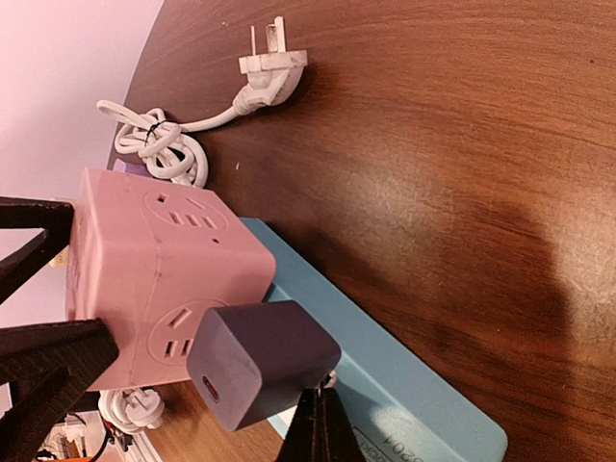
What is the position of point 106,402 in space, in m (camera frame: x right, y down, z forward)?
(-0.190, 0.160, 0.229)

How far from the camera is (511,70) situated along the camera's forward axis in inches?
3.77

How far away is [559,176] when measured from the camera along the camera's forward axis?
0.085m

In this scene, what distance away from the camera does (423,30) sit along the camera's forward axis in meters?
0.121

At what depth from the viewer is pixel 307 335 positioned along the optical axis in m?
0.092

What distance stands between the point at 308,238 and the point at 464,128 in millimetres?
83

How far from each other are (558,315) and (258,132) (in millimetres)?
173

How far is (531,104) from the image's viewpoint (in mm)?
91

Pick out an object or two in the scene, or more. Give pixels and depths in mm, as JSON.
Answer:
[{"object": "teal power strip", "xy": [384, 384], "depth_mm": 88}, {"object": "grey plug", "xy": [260, 371], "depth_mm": 70}]

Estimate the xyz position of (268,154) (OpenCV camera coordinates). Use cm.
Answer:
(-2.5, -4.1, 17.7)

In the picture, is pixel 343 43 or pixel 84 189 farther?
pixel 343 43

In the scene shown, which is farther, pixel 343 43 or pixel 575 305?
pixel 343 43

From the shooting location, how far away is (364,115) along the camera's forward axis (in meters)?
0.138

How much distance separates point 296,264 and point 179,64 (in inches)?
10.85

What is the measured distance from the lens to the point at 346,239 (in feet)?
0.451

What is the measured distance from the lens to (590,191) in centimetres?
7.7

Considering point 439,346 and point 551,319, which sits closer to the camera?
point 551,319

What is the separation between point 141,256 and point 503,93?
12.9 cm
